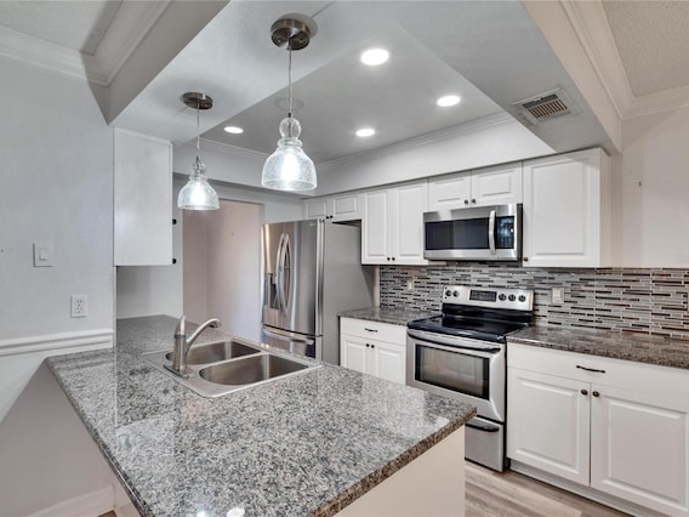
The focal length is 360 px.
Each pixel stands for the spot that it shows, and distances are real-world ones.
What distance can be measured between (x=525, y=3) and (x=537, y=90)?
22.4 inches

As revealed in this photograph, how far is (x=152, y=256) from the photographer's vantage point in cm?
208

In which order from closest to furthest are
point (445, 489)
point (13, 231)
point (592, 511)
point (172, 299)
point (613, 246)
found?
point (445, 489) < point (13, 231) < point (592, 511) < point (613, 246) < point (172, 299)

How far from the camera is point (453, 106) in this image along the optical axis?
93.3 inches

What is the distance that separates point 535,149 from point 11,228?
3000 millimetres

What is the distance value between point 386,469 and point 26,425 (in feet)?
6.12

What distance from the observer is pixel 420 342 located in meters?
2.64

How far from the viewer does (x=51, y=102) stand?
1731 millimetres

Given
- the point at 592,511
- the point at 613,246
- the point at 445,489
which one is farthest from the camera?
the point at 613,246

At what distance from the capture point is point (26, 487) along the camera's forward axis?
5.45ft

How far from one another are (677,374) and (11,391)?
126 inches

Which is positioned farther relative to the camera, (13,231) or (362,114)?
(362,114)

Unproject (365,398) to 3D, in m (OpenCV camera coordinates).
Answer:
(0.07, 0.50, 1.28)

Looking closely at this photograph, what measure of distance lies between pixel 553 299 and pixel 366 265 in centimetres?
165

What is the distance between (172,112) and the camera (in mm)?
1742

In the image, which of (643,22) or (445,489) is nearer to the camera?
(445,489)

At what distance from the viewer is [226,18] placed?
1072 millimetres

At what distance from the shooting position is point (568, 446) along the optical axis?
2.11m

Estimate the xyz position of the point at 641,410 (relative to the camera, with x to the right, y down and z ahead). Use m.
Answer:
(1.52, 0.78, 1.89)

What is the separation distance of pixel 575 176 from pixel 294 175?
1.95 m

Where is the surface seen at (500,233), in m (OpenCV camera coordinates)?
(1.10, -0.18, 2.57)

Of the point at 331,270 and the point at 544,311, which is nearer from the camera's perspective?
the point at 544,311

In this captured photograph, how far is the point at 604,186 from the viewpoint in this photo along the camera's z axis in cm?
234
